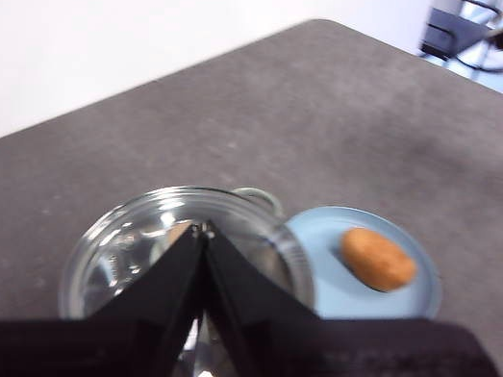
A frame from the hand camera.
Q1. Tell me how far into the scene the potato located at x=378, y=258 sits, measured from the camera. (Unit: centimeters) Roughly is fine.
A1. 53

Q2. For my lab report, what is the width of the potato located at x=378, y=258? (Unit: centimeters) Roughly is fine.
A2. 6

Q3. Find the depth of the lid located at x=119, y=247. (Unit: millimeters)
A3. 467

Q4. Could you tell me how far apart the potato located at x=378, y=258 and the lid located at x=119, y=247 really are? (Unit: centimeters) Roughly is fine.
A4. 31

